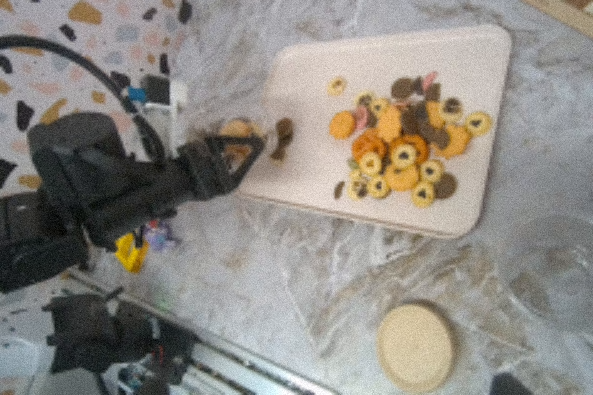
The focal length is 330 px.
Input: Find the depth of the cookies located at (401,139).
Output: It's about 42.0 centimeters away.
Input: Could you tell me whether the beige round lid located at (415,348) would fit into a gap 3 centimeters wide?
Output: nope
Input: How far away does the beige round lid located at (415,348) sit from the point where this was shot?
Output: The beige round lid located at (415,348) sits about 34.2 centimeters away.
